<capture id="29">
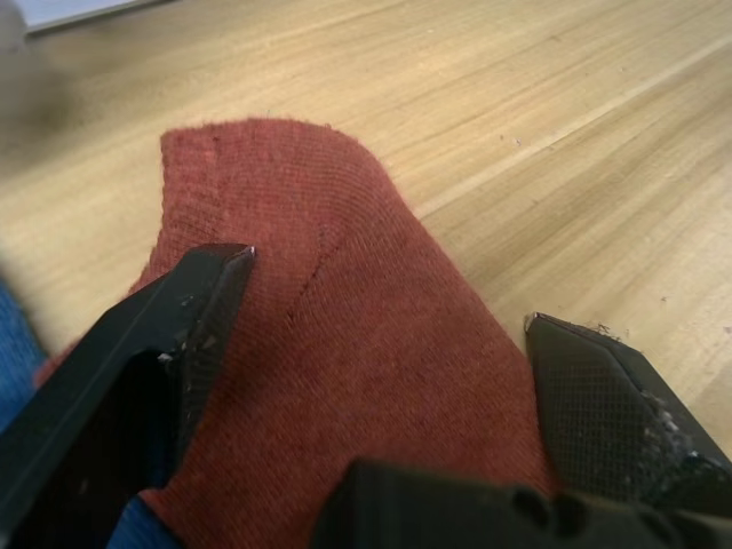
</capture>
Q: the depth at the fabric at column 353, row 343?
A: 0.096 metres
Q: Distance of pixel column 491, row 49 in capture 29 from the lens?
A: 0.175 metres
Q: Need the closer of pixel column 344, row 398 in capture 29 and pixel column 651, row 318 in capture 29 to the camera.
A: Pixel column 344, row 398 in capture 29
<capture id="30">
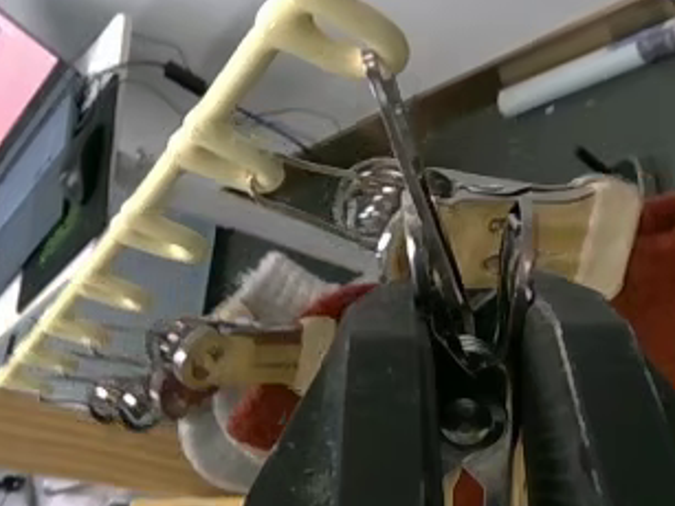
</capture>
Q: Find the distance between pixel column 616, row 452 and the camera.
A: 0.066 metres
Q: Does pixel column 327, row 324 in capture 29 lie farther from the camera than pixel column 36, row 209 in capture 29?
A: Nope
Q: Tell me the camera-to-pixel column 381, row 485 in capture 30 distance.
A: 0.066 metres
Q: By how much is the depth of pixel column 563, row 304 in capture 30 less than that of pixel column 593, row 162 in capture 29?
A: 0.065 metres
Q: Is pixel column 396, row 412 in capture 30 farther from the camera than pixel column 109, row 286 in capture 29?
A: Nope
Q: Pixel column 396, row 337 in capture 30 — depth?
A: 0.082 metres
